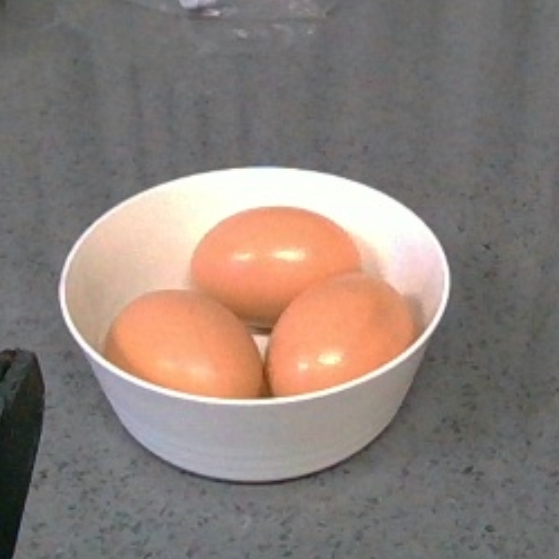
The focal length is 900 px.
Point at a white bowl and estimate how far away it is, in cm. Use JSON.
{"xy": [133, 252], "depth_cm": 30.1}
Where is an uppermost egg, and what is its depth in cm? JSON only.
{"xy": [263, 252], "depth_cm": 29.5}
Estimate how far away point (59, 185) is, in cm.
40.9
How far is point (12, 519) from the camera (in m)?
0.093
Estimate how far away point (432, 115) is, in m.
0.478
